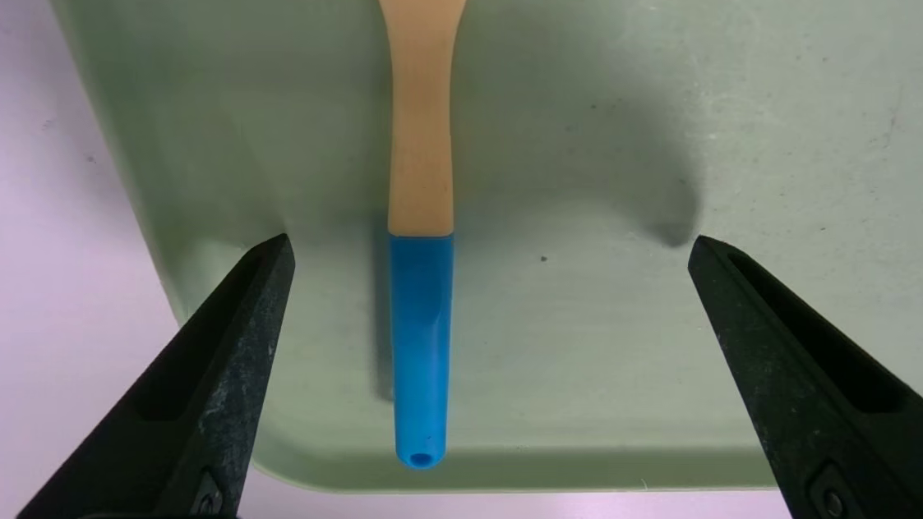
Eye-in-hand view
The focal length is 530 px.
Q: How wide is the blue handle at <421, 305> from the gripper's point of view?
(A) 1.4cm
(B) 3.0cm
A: A
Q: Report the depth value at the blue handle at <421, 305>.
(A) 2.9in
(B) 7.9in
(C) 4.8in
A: C
